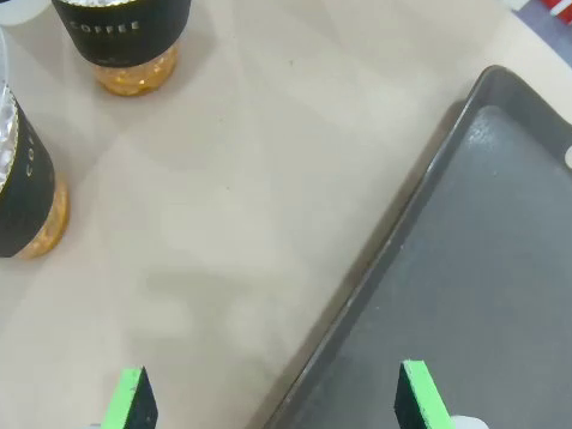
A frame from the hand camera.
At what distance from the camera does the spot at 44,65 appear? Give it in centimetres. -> 25.3 cm
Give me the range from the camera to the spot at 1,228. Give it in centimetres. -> 15.5 cm
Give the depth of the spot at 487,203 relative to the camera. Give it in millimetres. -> 287 mm
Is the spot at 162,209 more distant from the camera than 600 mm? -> no
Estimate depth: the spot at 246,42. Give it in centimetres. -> 28.1 cm
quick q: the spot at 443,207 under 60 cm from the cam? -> yes
